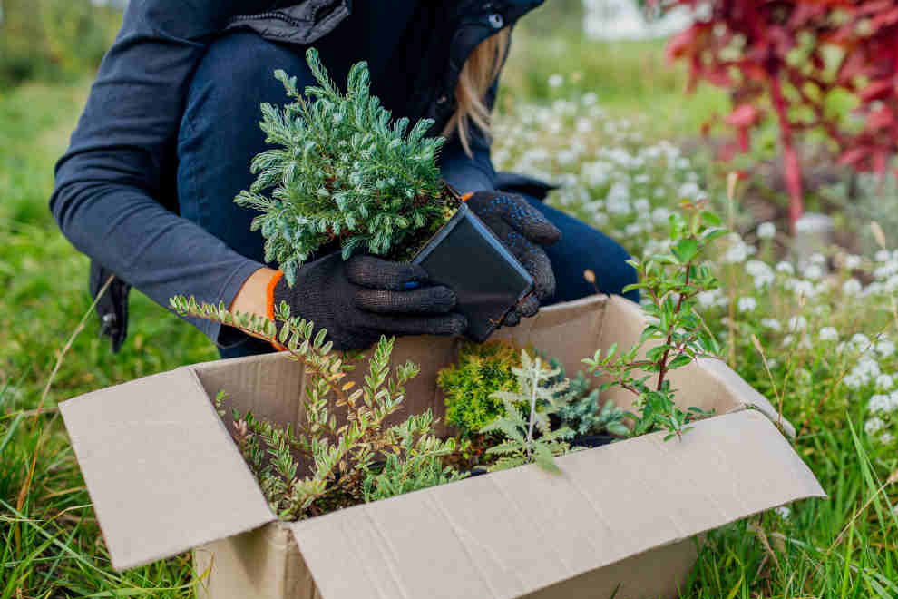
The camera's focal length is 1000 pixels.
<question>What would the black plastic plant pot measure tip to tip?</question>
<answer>roughly 5.5 inches</answer>
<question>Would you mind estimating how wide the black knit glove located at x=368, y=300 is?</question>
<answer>roughly 3.4 inches</answer>
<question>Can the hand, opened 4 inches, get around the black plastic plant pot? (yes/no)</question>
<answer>yes</answer>
